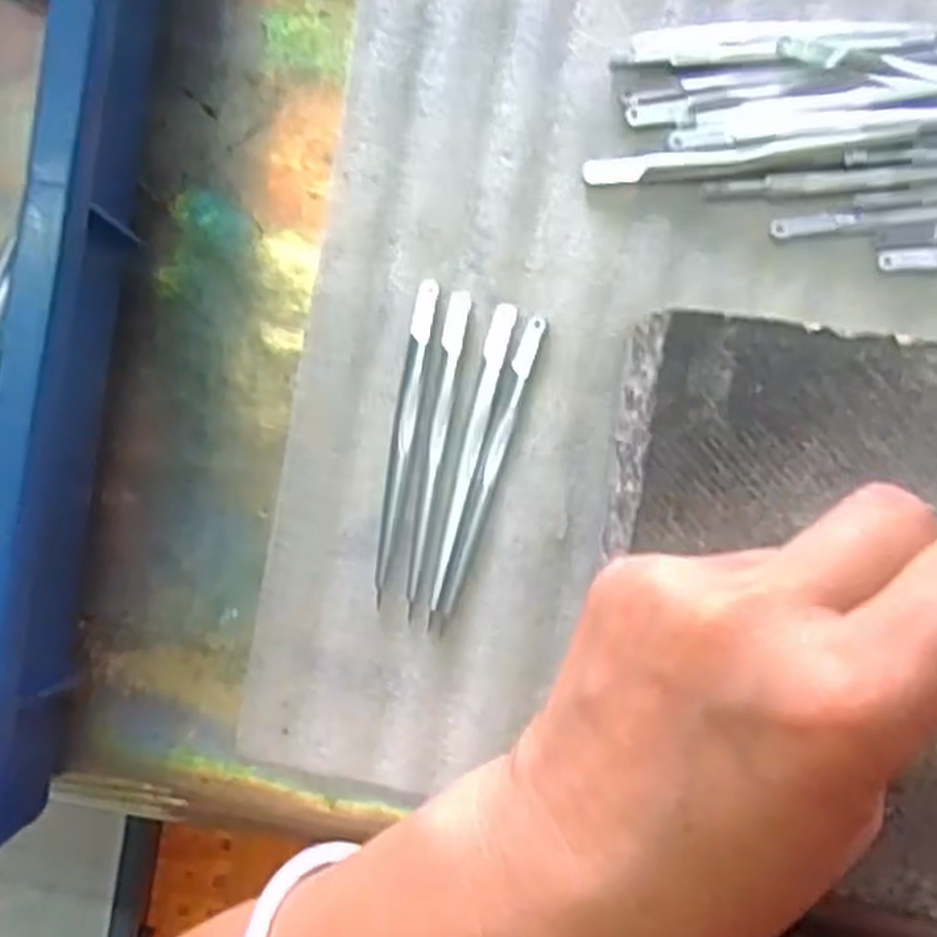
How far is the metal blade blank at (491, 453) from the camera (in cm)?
31.6
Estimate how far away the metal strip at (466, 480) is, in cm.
31.5
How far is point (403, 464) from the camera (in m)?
0.316
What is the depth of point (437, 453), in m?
0.314
